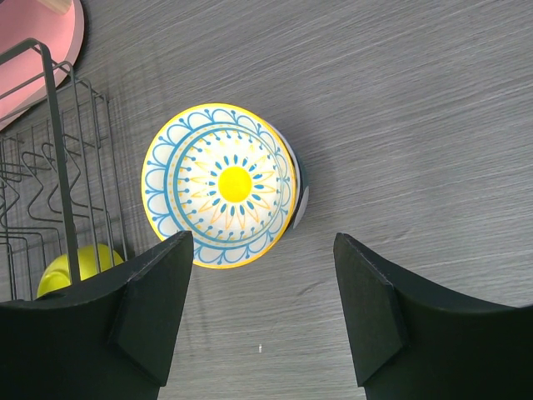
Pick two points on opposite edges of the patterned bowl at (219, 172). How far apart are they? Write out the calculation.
Physical size ≈ 12.2 cm
Edge pixels: (154, 138), (284, 231)
Apparent size = √((284 − 154)² + (231 − 138)²) = 160 px
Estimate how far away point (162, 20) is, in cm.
42.2
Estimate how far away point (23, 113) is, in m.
0.50
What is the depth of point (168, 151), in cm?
25.9
